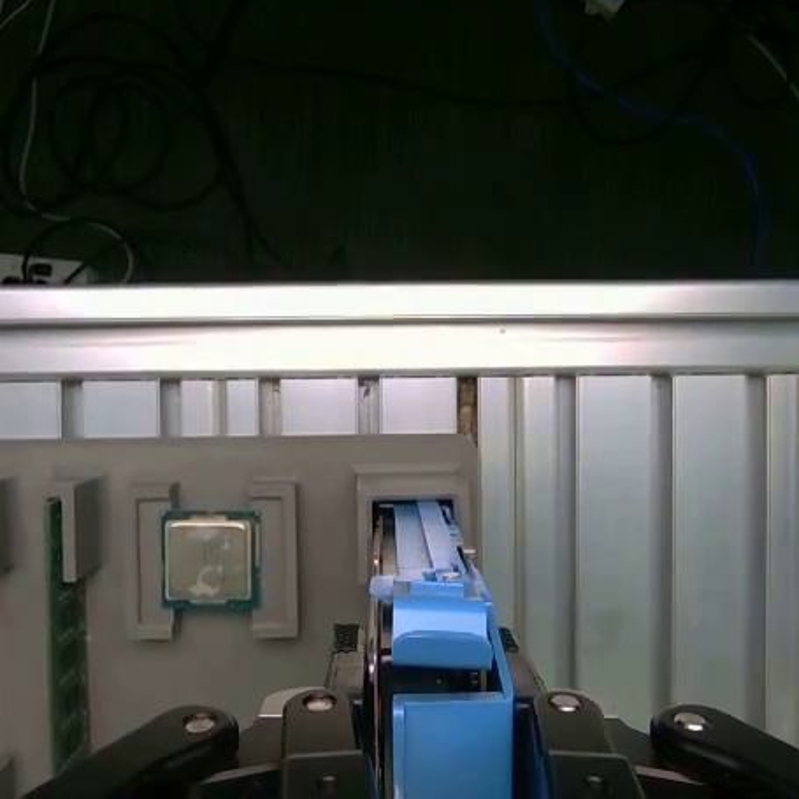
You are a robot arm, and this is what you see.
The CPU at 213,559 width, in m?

I'd put it at 0.036 metres.

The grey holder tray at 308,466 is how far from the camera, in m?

Close to 0.273 metres.

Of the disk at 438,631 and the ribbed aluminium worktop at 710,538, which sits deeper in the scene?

The ribbed aluminium worktop is more distant.

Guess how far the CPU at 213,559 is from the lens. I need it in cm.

About 26.0 centimetres.

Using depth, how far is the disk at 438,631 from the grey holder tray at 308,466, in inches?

Just about 6.0 inches.

